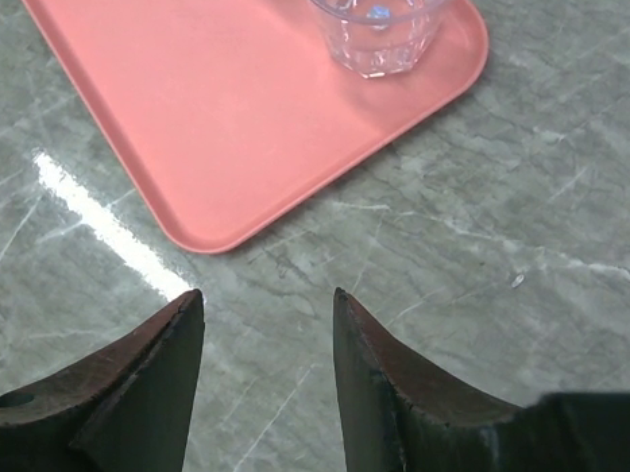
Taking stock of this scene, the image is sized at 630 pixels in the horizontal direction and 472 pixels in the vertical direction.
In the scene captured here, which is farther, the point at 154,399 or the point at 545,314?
the point at 545,314

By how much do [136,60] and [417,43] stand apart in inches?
6.88

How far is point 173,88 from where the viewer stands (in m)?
0.33

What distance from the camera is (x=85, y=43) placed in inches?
13.27

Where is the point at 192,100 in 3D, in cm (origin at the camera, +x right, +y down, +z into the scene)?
(-7.7, -8.4, 32.7)

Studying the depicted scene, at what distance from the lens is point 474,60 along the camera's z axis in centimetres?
30.7

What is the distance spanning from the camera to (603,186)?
0.30 metres

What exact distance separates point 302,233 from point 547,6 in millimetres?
193

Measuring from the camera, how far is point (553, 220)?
11.94 inches

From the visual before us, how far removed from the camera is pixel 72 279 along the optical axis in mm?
331

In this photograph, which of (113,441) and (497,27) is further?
(497,27)

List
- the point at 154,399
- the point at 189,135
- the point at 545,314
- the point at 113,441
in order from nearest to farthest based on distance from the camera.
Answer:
the point at 113,441, the point at 154,399, the point at 545,314, the point at 189,135

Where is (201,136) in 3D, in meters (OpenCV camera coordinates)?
(-0.070, -0.061, 0.324)

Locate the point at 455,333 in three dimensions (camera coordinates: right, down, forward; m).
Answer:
(0.079, 0.055, 0.305)

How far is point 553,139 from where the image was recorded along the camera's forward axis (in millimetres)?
306

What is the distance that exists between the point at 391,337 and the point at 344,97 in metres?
0.23

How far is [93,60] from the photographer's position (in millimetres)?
336

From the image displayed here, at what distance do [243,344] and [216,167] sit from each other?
0.356ft

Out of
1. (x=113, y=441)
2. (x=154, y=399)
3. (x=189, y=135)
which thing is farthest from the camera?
(x=189, y=135)

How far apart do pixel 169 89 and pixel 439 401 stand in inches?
11.80

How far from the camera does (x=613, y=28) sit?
307 millimetres

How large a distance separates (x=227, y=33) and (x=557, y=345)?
267 millimetres

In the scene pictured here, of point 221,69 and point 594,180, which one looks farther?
point 221,69
